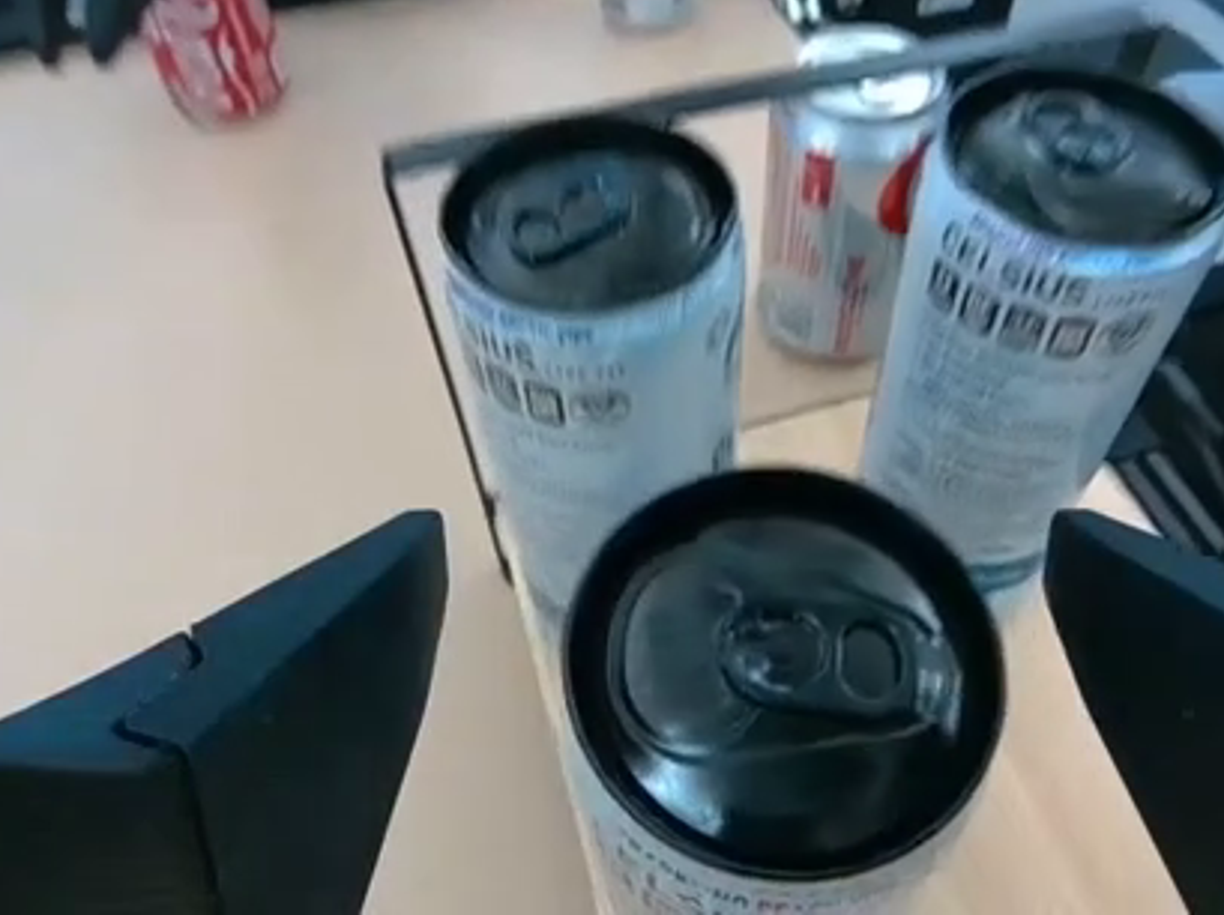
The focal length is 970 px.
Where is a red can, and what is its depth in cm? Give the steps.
Position in the image: (207, 16)
Opposite edges: (146, 44), (264, 1)
Size in the image = √((264 − 146)² + (44 − 1)²) = 126 px
Real size ≈ 6.7 cm
Distance from the camera = focal length × real size / size in the image = 970 × 6.7 / 126 = 51.6 cm
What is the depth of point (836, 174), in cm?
35.6
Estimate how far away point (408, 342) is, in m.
0.45
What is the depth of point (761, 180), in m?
0.53
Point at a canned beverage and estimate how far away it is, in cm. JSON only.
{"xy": [1078, 186], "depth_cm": 18.1}
